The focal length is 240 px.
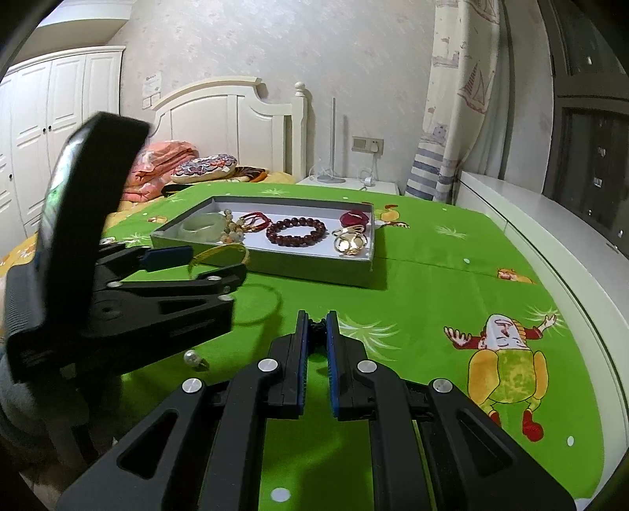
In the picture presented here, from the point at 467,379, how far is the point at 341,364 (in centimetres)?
13.3

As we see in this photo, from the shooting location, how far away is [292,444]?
0.11 metres

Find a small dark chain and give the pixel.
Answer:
[317, 325]

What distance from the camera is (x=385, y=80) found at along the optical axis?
97.4cm

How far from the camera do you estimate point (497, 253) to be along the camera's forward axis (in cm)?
30.5

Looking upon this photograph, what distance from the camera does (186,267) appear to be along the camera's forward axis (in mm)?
266

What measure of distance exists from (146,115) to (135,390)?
226.8cm

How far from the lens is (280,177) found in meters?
1.26

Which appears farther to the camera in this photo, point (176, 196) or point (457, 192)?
point (457, 192)

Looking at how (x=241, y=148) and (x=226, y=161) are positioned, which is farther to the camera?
(x=241, y=148)

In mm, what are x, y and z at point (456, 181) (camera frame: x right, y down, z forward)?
(488, -273, 713)

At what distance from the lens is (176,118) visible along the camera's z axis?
1.33 m

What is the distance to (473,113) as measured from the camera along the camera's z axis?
21.63 inches

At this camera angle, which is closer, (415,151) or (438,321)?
(438,321)

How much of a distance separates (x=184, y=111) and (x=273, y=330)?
179.1 cm

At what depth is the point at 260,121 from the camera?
48.64 inches

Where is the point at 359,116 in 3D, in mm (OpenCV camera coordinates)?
(230, -766, 1120)

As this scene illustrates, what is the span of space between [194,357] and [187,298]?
0.07 metres

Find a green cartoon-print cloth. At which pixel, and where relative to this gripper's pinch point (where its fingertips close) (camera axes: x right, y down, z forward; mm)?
(433, 283), offset (127, -10, 115)

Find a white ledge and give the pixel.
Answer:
(550, 220)
